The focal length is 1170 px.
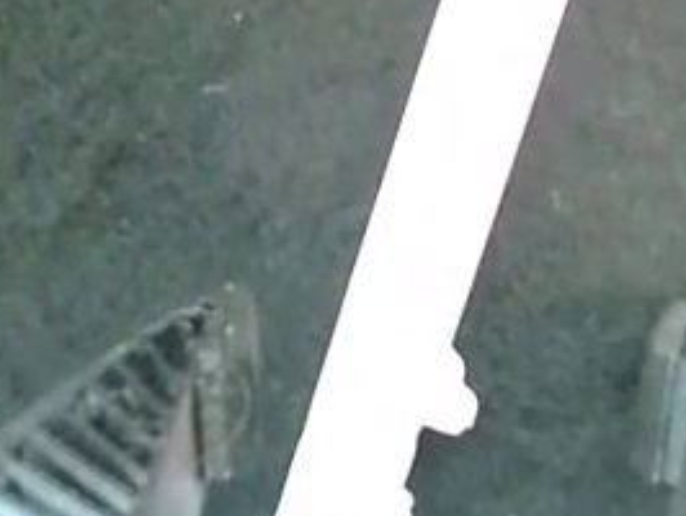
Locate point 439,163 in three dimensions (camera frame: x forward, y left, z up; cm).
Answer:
(12.3, -1.0, 1.0)

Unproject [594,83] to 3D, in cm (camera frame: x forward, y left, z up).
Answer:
(13.8, -3.0, 2.1)

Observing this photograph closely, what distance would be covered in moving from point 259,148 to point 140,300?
0.03m

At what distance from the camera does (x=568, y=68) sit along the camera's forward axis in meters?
0.14

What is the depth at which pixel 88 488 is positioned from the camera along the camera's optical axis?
95 mm

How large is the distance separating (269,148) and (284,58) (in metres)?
0.01

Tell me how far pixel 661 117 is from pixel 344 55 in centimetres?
4.0

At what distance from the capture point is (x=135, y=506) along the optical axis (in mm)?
96

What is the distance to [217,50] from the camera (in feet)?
0.51

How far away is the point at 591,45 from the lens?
13.7 centimetres

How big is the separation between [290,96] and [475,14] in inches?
1.48

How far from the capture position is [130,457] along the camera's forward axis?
9.9 cm

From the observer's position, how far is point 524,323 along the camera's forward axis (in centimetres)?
14.6

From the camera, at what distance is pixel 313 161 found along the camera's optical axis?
0.15 metres

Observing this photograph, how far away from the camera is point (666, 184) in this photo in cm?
13.7

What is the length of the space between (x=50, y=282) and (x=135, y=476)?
79 millimetres

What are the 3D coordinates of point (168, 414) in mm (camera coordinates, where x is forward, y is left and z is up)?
(106, 16, -14)

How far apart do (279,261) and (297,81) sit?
2.4cm
